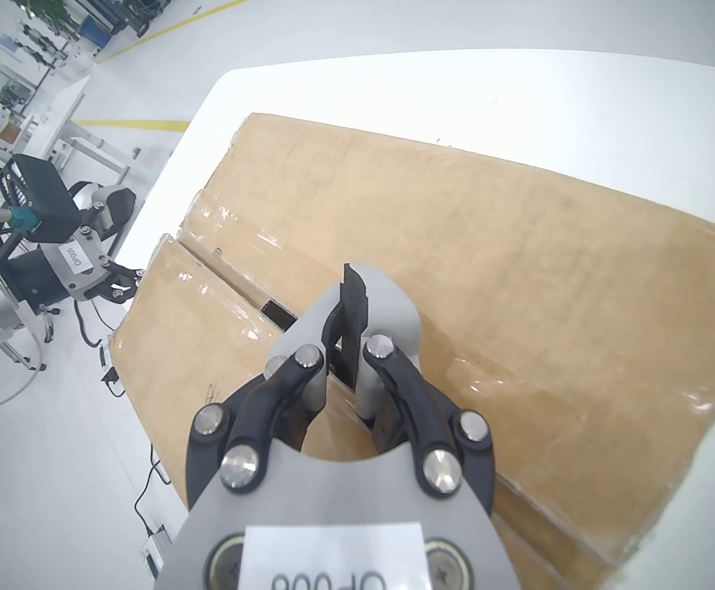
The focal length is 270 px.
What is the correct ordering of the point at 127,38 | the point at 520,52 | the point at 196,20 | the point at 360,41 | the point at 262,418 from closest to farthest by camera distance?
the point at 262,418 < the point at 520,52 < the point at 360,41 < the point at 196,20 < the point at 127,38

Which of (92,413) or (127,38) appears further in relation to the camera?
(127,38)

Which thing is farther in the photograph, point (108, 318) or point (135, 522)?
point (108, 318)

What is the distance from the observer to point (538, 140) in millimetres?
271

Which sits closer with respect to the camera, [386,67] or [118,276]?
[118,276]

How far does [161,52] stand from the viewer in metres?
2.68

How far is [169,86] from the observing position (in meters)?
2.27

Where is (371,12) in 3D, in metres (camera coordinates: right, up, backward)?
(0.135, 1.548, -1.417)

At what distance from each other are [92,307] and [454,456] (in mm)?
2450

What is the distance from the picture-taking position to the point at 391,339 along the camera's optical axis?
92 millimetres

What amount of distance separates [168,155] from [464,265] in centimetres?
238.5

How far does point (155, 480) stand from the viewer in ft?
3.74

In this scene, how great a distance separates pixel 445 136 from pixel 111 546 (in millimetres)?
2081

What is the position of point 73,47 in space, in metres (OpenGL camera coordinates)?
(-4.373, 3.810, -3.694)

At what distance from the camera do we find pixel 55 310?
2000 mm

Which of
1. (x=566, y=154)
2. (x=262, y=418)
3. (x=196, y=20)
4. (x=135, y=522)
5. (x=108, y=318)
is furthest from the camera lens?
(x=196, y=20)

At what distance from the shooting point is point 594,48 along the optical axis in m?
0.87

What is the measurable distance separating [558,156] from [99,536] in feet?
7.31

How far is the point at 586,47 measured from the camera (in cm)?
88.2

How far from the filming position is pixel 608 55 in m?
0.26

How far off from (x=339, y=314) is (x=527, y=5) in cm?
173.0

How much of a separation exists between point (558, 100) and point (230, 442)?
1.345ft

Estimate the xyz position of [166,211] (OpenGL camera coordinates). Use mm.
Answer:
(-385, 158, -559)
